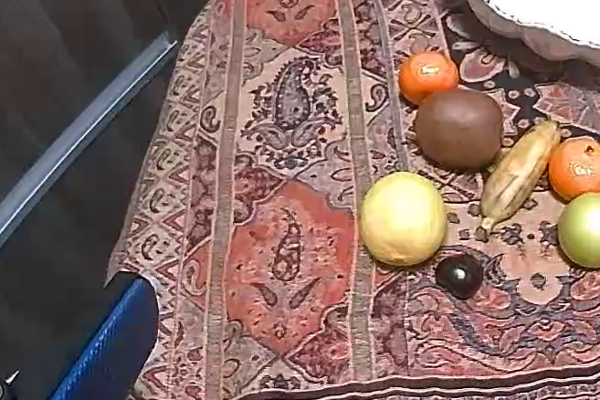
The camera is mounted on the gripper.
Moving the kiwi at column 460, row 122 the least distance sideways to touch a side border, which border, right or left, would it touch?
Right.
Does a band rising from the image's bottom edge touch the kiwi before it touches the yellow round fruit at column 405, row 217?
No.
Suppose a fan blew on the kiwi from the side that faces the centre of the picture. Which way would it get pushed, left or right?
Right.
